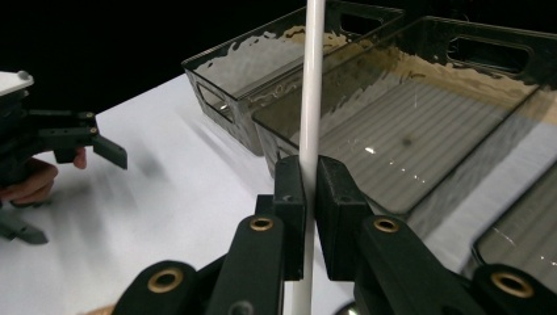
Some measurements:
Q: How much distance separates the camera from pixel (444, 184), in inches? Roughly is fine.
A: I'd say 7 in.
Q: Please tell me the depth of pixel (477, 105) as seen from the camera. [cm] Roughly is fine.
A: 32 cm, roughly.
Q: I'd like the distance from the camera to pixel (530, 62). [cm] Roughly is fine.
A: It's roughly 28 cm from the lens.
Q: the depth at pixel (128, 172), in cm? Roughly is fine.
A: The camera is 35 cm from pixel (128, 172).
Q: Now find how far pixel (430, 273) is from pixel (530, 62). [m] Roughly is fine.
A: About 0.34 m, straight-line.
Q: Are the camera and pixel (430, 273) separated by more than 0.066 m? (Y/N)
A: N.
